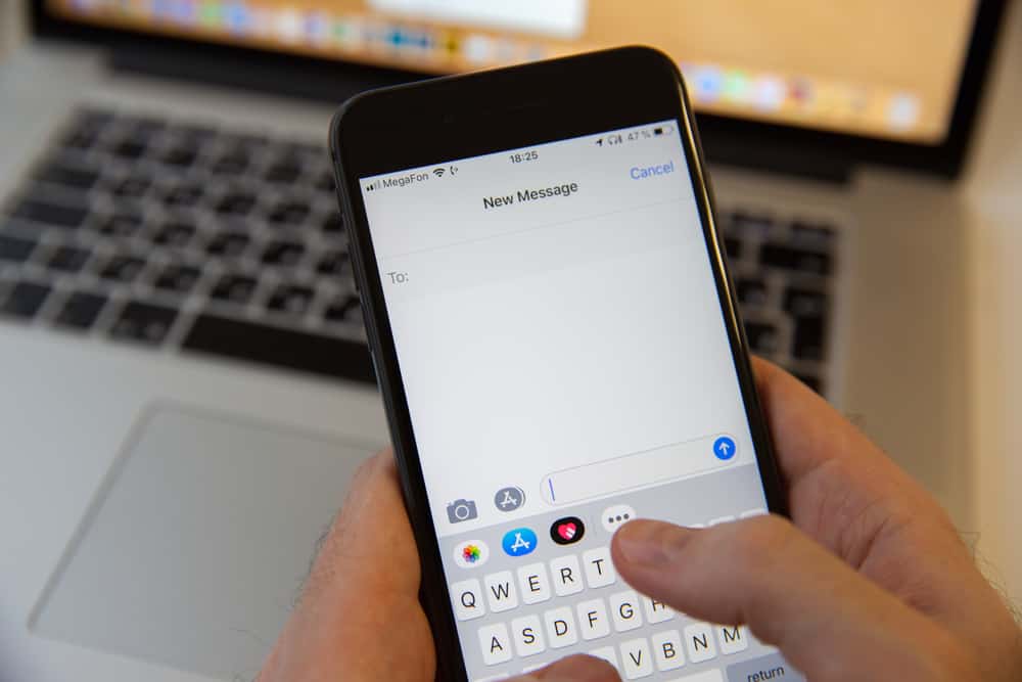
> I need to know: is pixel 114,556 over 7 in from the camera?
Yes.
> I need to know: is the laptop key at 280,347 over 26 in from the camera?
No.
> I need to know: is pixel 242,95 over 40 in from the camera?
No.
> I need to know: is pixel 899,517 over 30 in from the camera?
No.
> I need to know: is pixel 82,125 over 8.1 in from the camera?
Yes.
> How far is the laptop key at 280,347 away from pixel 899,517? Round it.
About 0.20 m.
